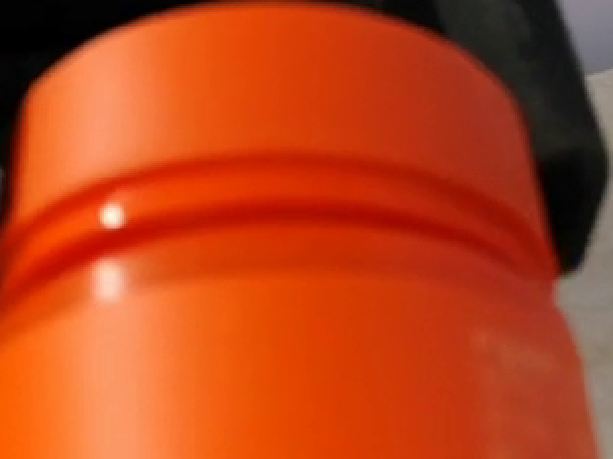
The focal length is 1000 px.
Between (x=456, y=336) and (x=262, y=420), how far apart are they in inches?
0.56

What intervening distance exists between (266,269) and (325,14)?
2.3 centimetres

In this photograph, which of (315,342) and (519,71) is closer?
(315,342)

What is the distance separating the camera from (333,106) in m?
0.069

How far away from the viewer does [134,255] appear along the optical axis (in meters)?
0.064

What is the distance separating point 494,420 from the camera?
0.200 ft

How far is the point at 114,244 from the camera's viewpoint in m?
0.066

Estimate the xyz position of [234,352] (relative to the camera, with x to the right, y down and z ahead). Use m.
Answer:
(-0.004, 0.007, 0.058)

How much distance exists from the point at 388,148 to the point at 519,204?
1.3 centimetres

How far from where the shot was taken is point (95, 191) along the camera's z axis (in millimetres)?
68

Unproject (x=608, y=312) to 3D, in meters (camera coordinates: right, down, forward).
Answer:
(0.154, 0.042, 0.499)

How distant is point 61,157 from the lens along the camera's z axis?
7.1 cm

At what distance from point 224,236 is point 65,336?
0.012 metres

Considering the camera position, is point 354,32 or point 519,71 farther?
point 519,71

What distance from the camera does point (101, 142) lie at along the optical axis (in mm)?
70

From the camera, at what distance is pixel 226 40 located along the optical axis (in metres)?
0.072

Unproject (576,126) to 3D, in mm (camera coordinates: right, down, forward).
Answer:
(25, -10, 91)

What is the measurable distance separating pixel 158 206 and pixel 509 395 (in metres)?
0.026

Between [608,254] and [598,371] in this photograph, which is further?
[608,254]

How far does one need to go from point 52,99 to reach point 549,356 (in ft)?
0.138

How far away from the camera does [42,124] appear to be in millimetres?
76

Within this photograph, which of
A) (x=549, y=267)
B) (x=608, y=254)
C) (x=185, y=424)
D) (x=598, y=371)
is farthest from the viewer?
(x=608, y=254)

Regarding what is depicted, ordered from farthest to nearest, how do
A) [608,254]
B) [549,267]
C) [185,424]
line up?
[608,254]
[549,267]
[185,424]
